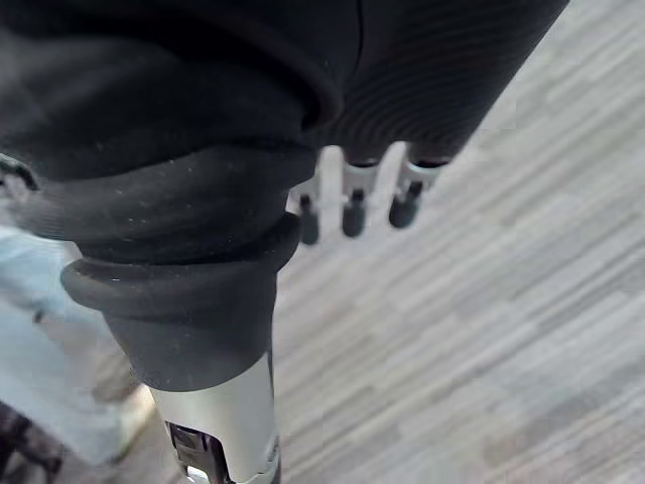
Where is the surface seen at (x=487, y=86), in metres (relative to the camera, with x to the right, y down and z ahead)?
(0.038, -0.037, 0.067)

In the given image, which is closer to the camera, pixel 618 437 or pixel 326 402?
pixel 618 437

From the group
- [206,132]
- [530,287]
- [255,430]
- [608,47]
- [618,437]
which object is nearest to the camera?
[206,132]

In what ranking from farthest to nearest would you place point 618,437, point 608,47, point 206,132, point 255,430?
point 608,47 > point 618,437 > point 255,430 > point 206,132

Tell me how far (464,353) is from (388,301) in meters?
0.206

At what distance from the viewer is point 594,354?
1.566ft

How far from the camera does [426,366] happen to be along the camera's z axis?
60.9 cm

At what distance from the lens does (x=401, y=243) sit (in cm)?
83.0

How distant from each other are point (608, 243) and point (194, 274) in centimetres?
74.9

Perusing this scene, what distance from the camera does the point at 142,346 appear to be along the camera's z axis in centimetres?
6.4

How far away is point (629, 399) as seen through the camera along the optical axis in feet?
1.394

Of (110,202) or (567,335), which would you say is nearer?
(110,202)

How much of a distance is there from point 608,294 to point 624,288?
0.97 inches

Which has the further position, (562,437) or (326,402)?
(326,402)

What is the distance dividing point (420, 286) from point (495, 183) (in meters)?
0.335

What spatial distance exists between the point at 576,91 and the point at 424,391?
87.5 cm

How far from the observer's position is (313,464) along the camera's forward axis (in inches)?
24.41

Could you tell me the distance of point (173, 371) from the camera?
0.069 metres

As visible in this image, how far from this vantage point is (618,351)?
463 mm

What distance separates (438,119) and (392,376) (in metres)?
0.640

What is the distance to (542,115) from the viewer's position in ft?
2.684

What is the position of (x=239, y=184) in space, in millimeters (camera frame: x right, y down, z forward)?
(-12, -11, 49)

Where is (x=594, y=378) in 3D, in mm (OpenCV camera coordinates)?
(424, 188, 461)
